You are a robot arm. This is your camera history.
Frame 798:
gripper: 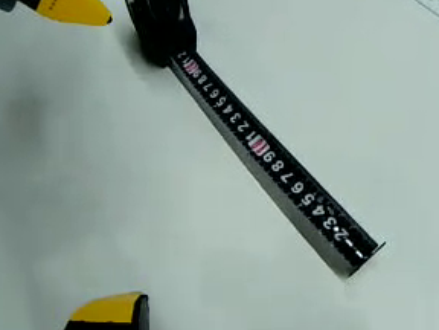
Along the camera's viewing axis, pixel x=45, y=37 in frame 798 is 0.34 m out.
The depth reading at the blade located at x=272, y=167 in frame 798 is 0.20 m.
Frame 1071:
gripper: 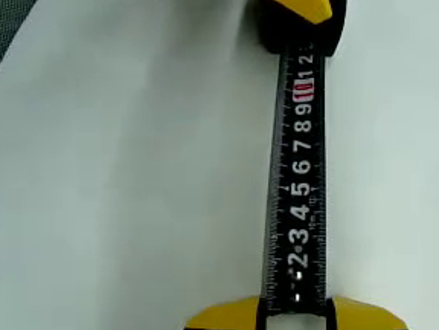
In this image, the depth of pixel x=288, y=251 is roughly 0.12 m.
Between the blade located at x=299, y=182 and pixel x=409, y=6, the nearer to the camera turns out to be the blade located at x=299, y=182.
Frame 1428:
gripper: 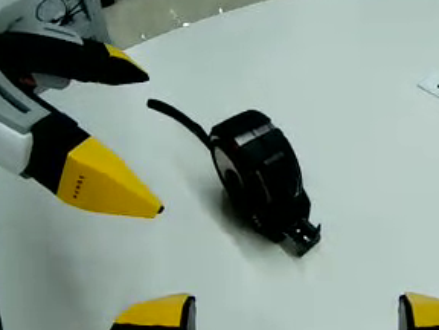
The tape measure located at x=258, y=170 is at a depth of 0.22 m.
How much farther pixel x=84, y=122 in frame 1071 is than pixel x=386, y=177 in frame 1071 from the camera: 0.06 m.
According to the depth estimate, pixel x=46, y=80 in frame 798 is 0.30 m from the camera.
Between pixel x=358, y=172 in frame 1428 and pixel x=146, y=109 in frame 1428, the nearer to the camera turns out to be pixel x=358, y=172 in frame 1428.
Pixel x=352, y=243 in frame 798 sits 0.17 m from the camera.
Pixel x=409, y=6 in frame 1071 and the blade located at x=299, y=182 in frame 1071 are 0.14 m apart.
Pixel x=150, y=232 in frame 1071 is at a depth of 0.16 m.
